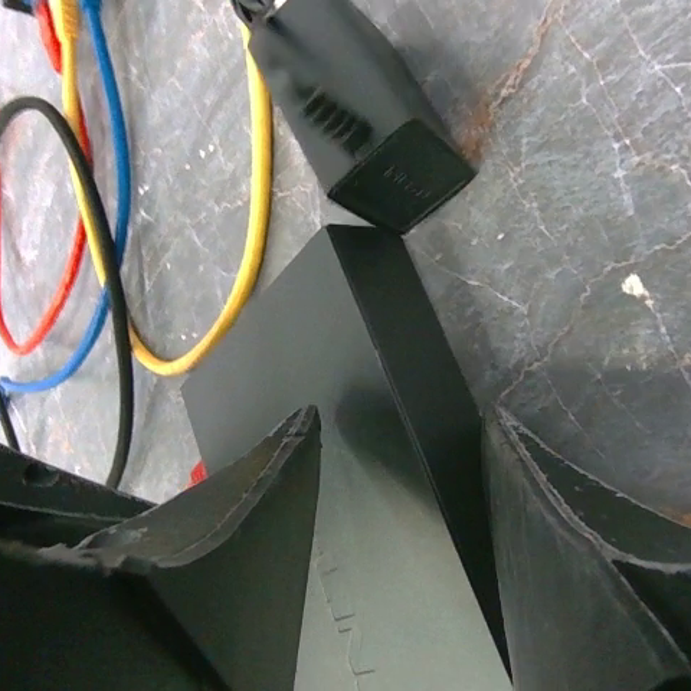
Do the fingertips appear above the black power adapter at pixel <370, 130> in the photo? No.
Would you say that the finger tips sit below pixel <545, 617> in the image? No.
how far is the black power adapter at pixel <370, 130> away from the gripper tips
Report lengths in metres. 0.066 meters.
